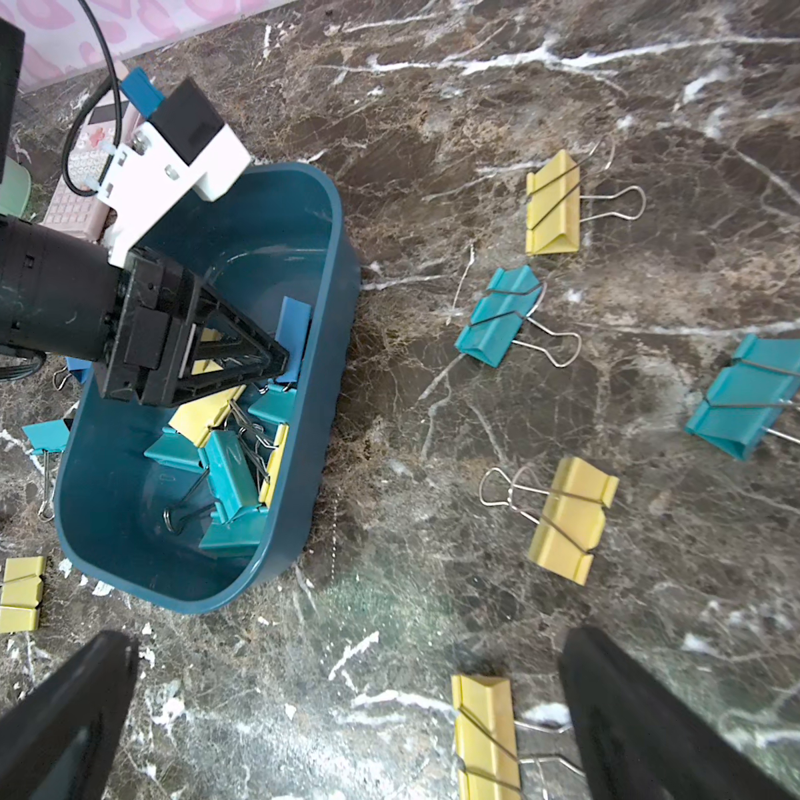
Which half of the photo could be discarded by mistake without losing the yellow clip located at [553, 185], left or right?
Left
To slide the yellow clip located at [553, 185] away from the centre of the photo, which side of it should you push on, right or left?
Left
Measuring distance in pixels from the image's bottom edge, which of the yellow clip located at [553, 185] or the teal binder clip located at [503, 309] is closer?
The teal binder clip
